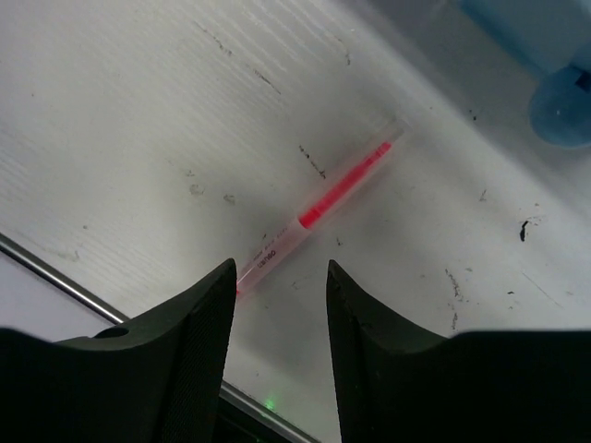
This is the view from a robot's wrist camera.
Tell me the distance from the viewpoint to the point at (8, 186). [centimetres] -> 17.4 cm.
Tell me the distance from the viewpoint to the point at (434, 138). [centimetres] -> 12.7 cm.
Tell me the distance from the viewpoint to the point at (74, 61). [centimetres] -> 13.7 cm.
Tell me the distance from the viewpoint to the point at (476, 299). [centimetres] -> 15.7 cm.
